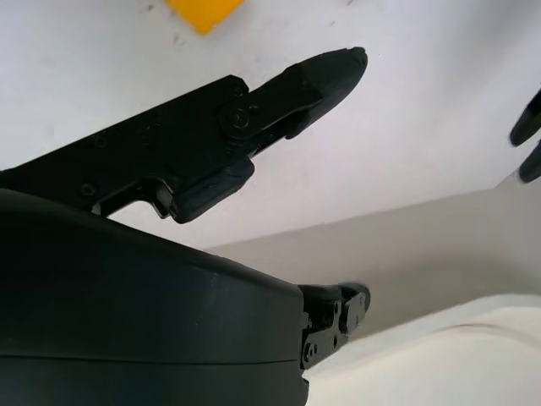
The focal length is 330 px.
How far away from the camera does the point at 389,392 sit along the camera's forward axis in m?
0.86

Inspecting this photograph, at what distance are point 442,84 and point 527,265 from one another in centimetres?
93.6

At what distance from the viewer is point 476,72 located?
45.5 cm

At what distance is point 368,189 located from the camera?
0.68m

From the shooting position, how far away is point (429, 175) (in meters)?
0.71

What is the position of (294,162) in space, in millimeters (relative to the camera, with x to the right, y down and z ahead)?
(27, -64, 518)

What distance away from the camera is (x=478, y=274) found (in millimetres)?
1062

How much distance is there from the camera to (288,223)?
0.71 metres

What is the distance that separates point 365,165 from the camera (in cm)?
59.3

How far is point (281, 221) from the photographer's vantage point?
690 mm

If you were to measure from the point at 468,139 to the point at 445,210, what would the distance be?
0.62 m

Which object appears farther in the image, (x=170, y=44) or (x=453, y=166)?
(x=453, y=166)

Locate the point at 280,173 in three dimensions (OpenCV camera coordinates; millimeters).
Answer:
(4, -48, 533)

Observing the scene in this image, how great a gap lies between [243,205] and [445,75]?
363mm

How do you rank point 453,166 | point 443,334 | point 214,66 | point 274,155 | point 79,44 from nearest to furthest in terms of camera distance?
point 79,44 → point 214,66 → point 274,155 → point 453,166 → point 443,334

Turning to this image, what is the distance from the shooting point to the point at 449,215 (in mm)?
1170

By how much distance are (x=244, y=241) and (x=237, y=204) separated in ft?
0.56

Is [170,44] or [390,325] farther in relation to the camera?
[390,325]

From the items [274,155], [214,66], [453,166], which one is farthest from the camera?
[453,166]

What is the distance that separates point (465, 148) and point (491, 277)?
62.5 cm

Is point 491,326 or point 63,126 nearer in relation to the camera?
point 63,126

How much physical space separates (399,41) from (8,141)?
424mm

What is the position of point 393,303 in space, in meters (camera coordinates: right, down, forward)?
(0.351, 0.300, 1.003)
